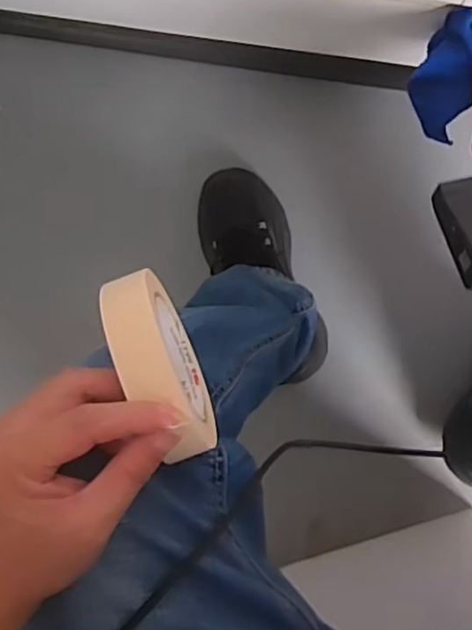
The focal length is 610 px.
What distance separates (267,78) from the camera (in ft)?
2.53

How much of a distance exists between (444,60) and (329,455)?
1.875ft

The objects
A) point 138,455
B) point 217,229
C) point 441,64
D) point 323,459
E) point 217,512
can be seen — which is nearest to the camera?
point 138,455

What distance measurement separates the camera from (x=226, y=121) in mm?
818

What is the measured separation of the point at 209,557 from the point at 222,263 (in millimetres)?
443

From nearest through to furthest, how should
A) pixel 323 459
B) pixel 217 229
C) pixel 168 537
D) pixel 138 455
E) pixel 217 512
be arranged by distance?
1. pixel 138 455
2. pixel 168 537
3. pixel 217 512
4. pixel 217 229
5. pixel 323 459

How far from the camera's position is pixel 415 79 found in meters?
0.48

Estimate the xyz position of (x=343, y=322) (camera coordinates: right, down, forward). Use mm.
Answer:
(149, 10, 825)

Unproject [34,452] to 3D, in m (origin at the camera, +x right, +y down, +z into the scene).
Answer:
(-0.087, 0.060, 0.289)

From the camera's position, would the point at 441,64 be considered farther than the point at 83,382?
Yes

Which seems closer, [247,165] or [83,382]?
[83,382]

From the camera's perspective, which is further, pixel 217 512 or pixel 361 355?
pixel 361 355

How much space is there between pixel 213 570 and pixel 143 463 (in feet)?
0.34

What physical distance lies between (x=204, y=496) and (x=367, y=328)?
1.572ft

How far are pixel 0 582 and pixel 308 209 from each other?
61.2 cm

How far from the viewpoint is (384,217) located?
79.1 cm

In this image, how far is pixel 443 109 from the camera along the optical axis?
49.0cm

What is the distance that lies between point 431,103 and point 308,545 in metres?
0.64

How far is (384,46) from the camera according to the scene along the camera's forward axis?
0.71m

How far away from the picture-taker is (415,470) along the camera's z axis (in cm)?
85.8

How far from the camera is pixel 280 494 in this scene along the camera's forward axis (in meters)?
0.87

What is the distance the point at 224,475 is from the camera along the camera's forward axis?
15.76 inches

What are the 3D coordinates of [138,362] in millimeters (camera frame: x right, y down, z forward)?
(-47, 23, 311)
